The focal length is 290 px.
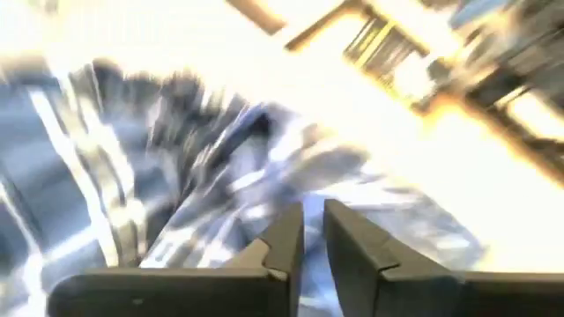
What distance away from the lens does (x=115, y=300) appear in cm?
3.6

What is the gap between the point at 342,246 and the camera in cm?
8.0

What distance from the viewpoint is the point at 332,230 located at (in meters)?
0.088

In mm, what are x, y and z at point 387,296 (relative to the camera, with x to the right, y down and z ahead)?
(20, 26, 54)

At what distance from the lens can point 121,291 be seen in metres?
0.035

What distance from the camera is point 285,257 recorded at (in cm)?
6.3

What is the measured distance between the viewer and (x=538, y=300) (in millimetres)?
35

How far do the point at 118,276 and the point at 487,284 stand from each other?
0.149 feet

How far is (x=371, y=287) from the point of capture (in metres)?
0.061

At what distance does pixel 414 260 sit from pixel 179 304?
4.9cm

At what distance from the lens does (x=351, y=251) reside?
0.238 ft

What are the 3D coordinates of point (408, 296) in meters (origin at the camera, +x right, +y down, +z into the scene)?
(0.020, 0.022, 0.046)

